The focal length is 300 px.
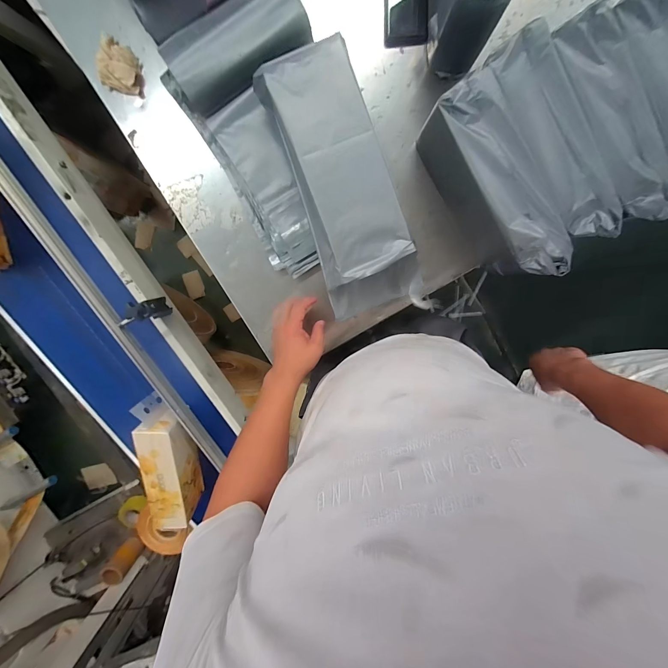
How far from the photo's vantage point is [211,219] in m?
0.602

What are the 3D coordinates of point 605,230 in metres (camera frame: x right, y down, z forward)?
(0.410, -0.157, 0.446)

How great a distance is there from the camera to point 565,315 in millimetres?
1366

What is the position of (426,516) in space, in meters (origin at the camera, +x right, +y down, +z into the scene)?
(0.061, 0.120, 0.195)

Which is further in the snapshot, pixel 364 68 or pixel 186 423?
pixel 186 423

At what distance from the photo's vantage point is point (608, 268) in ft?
3.957

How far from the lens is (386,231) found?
484 millimetres

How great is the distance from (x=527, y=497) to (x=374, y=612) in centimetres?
11.1

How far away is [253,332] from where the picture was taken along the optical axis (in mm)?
635

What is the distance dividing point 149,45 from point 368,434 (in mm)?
783

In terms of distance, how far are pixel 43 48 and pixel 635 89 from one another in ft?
5.534

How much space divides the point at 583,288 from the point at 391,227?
4.228 feet

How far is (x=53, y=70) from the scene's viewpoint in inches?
43.32

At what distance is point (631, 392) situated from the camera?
41.4cm

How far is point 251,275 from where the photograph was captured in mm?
610

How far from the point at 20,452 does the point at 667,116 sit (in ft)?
7.501

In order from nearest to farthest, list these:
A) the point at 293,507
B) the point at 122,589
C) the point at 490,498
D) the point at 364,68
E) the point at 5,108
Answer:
the point at 490,498 → the point at 293,507 → the point at 364,68 → the point at 5,108 → the point at 122,589

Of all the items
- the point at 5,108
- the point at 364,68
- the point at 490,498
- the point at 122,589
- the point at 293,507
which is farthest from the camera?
the point at 122,589

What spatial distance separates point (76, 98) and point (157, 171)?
1146mm

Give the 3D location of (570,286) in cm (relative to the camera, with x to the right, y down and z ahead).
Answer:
(106.8, -21.6, 133.8)

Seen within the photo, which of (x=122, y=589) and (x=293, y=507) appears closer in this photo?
(x=293, y=507)

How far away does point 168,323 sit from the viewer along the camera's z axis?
2.647 feet
